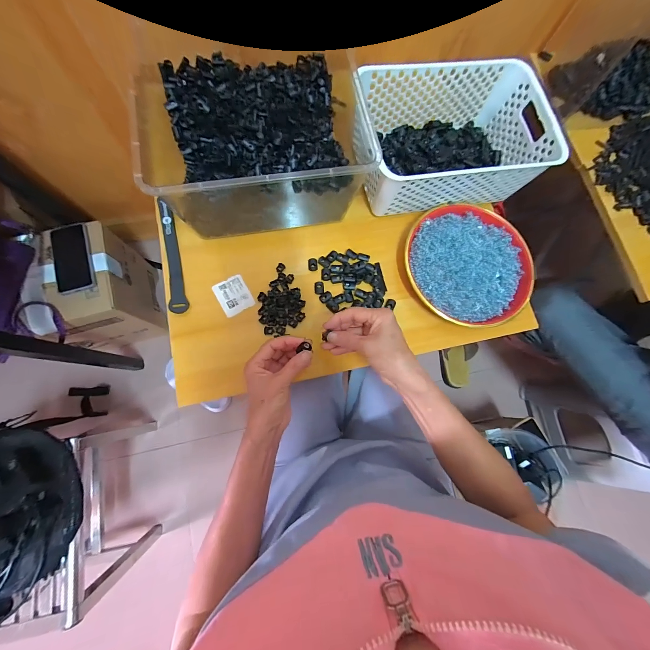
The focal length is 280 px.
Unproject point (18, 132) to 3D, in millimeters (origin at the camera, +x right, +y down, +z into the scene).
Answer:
(-646, -406, 590)

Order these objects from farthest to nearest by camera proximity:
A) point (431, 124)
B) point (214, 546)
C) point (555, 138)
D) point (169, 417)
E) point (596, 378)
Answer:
point (169, 417), point (596, 378), point (431, 124), point (555, 138), point (214, 546)

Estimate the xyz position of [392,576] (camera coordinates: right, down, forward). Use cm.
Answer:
(4.9, 18.3, 20.3)

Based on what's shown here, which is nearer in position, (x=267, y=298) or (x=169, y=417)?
(x=267, y=298)

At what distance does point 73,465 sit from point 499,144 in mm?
1030

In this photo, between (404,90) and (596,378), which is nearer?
(404,90)

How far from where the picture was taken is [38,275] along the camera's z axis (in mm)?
641

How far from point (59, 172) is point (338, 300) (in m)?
0.763

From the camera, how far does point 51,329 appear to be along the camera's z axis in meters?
0.641

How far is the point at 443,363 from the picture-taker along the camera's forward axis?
955 millimetres

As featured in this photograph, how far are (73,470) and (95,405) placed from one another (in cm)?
32.6

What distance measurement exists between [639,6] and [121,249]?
5.000 ft

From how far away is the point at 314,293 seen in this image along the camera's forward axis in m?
0.457

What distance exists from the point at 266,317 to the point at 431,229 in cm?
31.7

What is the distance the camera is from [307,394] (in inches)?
18.91

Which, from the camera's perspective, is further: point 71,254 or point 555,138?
point 71,254

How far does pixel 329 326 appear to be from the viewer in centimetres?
35.6

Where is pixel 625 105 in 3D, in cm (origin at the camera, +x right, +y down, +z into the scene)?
(63.0, -45.9, 58.7)

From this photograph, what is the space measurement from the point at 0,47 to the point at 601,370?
135.4 cm

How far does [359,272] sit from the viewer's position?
465mm

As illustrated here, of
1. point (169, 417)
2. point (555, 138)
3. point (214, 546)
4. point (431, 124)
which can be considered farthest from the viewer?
point (169, 417)

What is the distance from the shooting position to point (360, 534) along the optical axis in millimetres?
233

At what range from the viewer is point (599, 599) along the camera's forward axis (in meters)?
0.169
